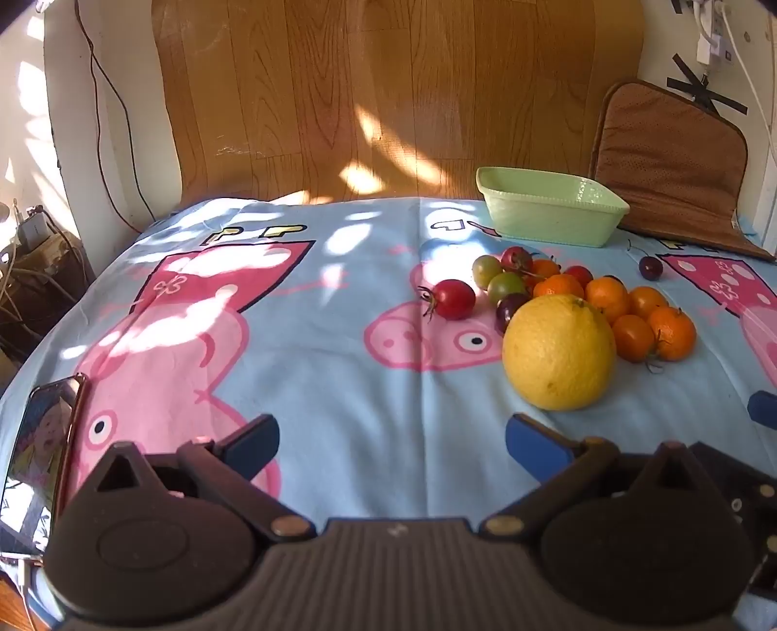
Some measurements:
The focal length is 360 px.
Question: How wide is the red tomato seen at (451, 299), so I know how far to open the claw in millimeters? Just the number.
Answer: 33

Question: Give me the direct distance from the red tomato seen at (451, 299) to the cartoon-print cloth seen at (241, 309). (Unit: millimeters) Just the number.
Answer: 165

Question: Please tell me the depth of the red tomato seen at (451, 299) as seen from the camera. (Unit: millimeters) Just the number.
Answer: 244

